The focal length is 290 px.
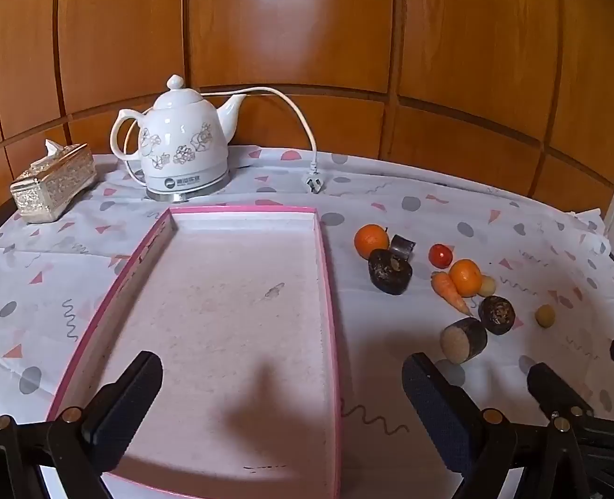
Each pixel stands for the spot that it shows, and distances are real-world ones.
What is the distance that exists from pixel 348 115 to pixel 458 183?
0.257 m

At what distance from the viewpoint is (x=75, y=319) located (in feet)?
0.693

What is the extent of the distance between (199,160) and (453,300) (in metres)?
0.380

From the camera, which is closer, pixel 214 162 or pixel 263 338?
pixel 263 338

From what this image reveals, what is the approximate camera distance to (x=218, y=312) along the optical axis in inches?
9.26

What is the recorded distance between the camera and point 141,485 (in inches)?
3.97

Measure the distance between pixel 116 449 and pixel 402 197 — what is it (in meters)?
0.436

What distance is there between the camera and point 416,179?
1.722 ft

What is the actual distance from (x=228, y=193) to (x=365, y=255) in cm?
24.6

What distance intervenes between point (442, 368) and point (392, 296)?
0.087 metres

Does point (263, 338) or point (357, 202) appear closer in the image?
point (263, 338)

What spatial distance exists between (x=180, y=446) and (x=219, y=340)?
90 mm

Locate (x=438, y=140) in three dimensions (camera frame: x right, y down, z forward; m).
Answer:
(0.259, -0.214, 0.495)

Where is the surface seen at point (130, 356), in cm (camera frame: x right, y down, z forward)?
(-13.9, 8.4, 18.5)

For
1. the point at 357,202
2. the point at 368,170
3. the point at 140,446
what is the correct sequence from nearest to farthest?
the point at 140,446 → the point at 357,202 → the point at 368,170

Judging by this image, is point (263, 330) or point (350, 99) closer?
point (263, 330)

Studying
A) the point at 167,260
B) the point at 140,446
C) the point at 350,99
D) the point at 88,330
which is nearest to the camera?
the point at 140,446

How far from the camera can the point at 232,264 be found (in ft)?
0.944

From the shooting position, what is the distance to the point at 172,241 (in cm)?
31.7

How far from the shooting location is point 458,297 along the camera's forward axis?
26.2 centimetres

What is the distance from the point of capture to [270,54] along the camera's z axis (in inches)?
16.79

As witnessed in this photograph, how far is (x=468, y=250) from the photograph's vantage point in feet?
1.181

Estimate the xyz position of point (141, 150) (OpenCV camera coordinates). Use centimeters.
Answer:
(-25.2, -15.8, 37.5)
